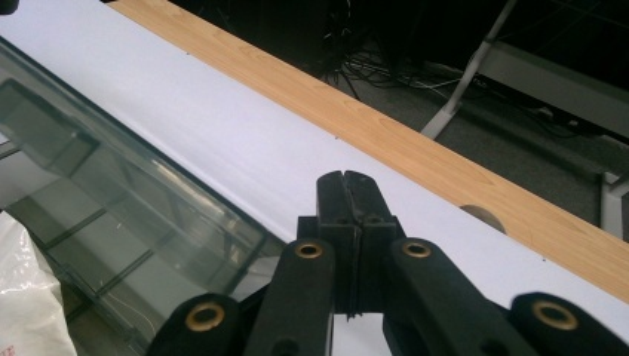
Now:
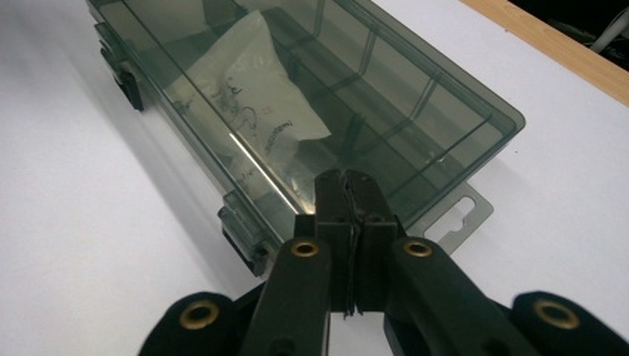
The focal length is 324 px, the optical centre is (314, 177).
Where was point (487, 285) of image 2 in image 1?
out of view
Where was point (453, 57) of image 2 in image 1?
[283, 179]
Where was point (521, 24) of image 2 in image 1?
[359, 117]
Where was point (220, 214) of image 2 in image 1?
out of view
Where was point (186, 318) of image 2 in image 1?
on the gripper
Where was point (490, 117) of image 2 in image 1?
hidden
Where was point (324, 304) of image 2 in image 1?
on the gripper
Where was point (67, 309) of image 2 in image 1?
out of view
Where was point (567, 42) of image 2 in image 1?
[399, 128]
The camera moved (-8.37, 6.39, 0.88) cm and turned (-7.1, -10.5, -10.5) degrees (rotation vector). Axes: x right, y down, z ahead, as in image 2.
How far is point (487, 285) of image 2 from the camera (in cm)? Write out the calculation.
In image 1: out of view, so can't triangulate
Estimated depth ≈ 15.8 cm
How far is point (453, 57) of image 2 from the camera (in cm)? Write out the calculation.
In image 1: (283, 179)
Lens distortion: small
With the camera's turn undone = (283, 179) rotated by (7.1, 10.5, 10.5) degrees = (346, 139)
Disparity in x = 346 − 453 = -107 px
Pixels from centre = 346 − 314 = 32 px
Depth = (focal length × move right − pixels from centre × move ahead) / disparity = (324 × (-8.37) − 32 × 0.88) / (-107) = (-2711.88 − 28.16) / (-107) = -2740.04 / (-107) = 25.6 cm
